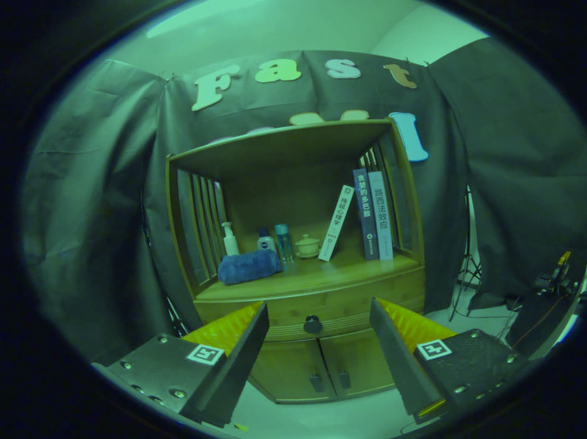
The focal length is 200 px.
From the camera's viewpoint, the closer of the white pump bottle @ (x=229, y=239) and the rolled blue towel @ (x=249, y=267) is the rolled blue towel.
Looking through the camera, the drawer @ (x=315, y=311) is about 40 cm away.
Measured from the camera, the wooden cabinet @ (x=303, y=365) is 41 cm away.
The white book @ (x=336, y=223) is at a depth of 58 cm.
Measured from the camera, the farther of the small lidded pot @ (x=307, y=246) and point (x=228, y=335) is the small lidded pot @ (x=307, y=246).
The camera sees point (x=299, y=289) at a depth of 42 cm.
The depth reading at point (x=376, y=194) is 48 cm.
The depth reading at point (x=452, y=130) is 75 cm.
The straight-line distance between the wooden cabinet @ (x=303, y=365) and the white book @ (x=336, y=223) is 49 cm.
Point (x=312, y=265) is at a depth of 58 cm.
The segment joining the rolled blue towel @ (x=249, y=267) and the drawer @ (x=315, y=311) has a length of 22 cm.
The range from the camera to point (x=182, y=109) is 71 cm.
